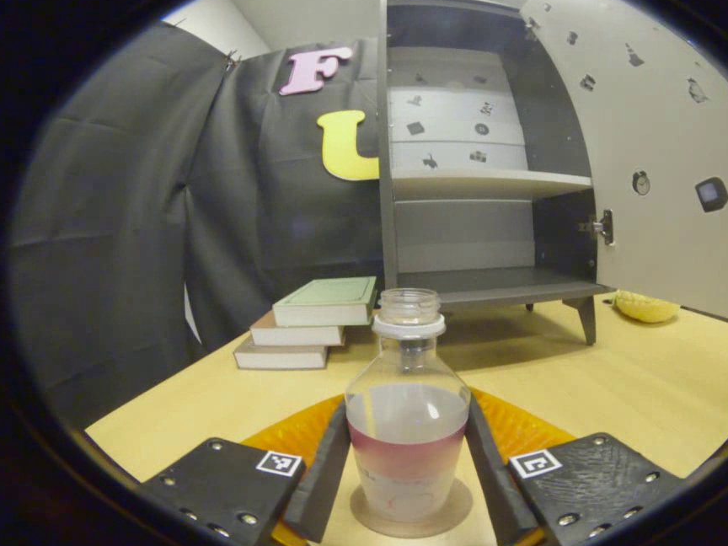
the bottle at column 408, row 433 distance from viewpoint: 0.093 m
camera range to the surface at column 533, row 222: 0.565 m
viewer distance to the surface at column 356, row 254: 0.816 m
